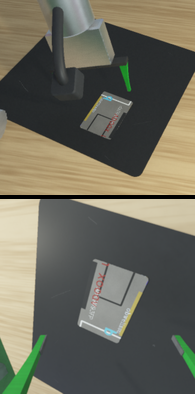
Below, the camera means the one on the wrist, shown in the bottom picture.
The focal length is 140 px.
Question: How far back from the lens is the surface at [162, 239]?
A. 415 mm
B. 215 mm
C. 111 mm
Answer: C

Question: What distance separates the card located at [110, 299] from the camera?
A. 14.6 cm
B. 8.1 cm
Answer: A

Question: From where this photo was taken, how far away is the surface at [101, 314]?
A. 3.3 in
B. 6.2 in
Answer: B

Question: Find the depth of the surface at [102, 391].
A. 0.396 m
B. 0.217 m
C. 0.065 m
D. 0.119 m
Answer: B

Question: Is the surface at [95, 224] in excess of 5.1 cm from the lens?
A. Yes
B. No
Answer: A

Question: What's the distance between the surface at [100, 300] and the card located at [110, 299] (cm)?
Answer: 1.1 cm

